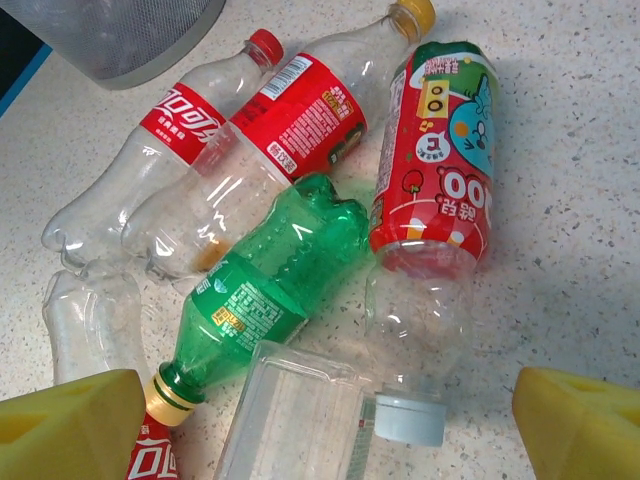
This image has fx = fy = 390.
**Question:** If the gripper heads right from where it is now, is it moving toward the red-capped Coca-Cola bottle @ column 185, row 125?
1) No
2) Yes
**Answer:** 1) No

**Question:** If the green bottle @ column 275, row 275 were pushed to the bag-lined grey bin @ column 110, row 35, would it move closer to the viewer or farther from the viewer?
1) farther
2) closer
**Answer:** 1) farther

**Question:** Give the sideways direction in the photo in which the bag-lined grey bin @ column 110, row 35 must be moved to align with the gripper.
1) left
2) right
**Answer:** 2) right

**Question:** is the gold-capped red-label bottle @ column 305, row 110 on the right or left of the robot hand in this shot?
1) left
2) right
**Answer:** 1) left

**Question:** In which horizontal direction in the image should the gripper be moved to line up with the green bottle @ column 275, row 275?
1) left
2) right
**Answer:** 1) left

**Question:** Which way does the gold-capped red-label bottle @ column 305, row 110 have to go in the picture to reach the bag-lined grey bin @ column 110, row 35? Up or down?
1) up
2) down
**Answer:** 1) up

